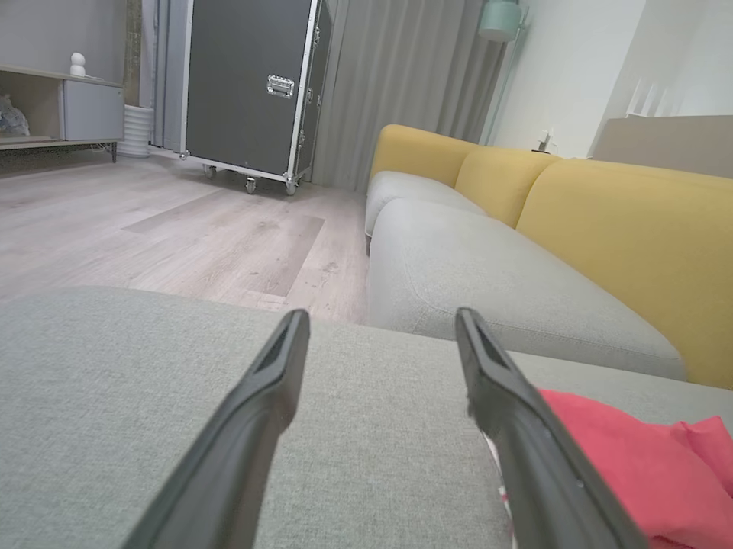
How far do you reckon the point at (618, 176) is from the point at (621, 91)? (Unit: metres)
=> About 0.85 metres
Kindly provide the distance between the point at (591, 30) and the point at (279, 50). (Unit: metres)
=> About 1.72 metres
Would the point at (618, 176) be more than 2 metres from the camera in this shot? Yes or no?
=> No
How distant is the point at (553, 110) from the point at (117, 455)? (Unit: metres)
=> About 2.54 metres
